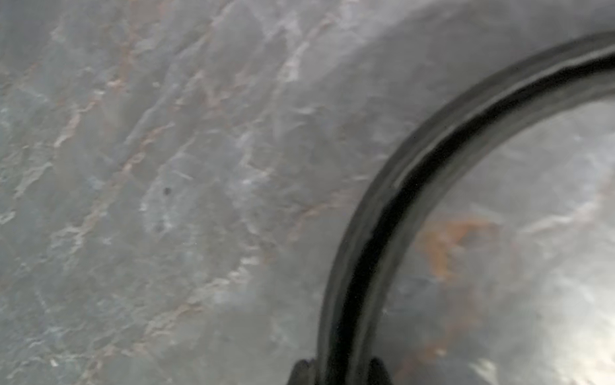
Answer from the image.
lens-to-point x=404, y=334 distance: 4.4 in.
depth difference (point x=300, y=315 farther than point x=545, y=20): 1.1 in.
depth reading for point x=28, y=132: 5.4 in.
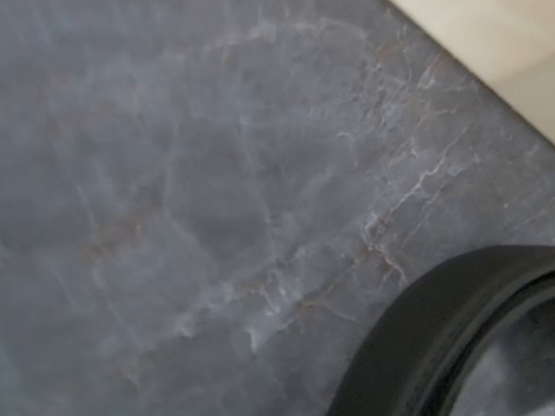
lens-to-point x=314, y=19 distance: 4.8 in.
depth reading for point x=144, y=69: 4.3 in.
